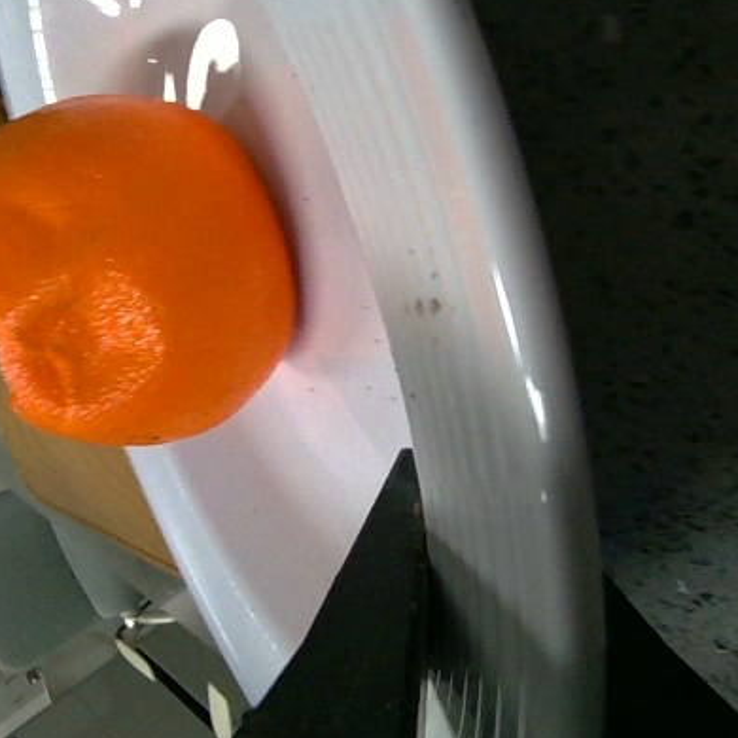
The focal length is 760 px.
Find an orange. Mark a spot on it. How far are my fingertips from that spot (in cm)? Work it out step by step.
Where the fingertips would meet: at (434, 470), depth ≈ 10.0 cm
Orange: at (120, 239), depth ≈ 12.8 cm
Ahead = object depth - fingertip depth = 12.8 - 10.0 = 2.8 cm
Right of the fingertips ≈ -5.1 cm
Down from the fingertips ≈ -3.3 cm
Total distance = sqrt(ahead^2 + right^2 + down^2) = sqrt(2.8^2 + (-5.1)^2 + (-3.3)^2) = 6.7 cm
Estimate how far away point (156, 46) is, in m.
0.166
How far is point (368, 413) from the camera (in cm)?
15.5
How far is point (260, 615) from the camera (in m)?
0.186
